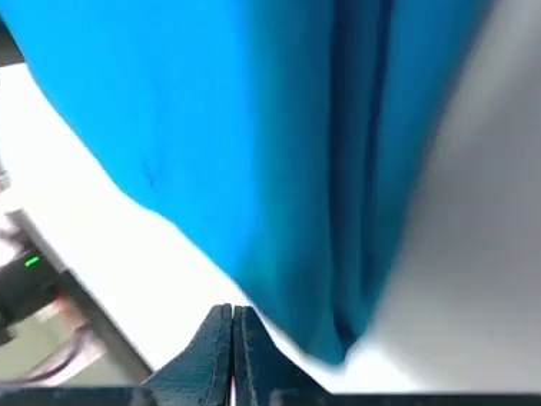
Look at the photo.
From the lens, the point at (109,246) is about 35.6 centimetres away.
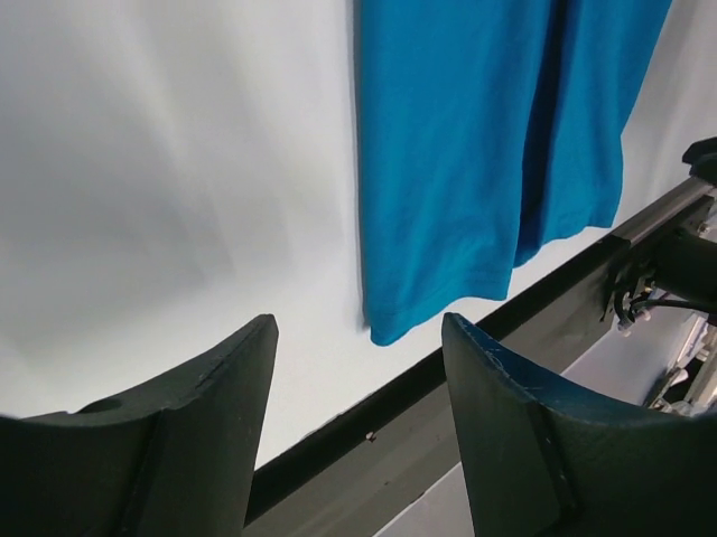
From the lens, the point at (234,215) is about 15.3 centimetres away.
